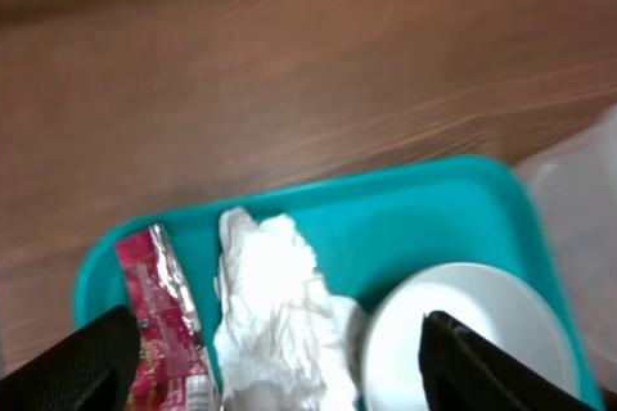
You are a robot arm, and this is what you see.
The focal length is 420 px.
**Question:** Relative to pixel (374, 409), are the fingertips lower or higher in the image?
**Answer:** In the image, the fingertips appear higher than pixel (374, 409).

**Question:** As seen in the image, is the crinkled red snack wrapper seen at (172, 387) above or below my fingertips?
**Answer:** In the image, the crinkled red snack wrapper seen at (172, 387) is below the fingertips.

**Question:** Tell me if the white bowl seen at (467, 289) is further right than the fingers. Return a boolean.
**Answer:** true

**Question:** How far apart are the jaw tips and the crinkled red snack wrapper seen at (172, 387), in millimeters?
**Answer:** Close to 175 millimeters.

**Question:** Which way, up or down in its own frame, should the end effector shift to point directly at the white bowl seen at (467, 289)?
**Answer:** In the end effector's frame, the vertical direction toward the white bowl seen at (467, 289) is down.

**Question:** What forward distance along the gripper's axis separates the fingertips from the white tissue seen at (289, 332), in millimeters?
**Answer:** 101 millimeters ahead.

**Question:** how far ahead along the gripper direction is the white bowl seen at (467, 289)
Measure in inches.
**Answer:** Estimated 5.2 inches.

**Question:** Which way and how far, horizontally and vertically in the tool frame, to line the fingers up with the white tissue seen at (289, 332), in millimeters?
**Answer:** You'd move 6 millimeters to the right and 106 millimeters down.

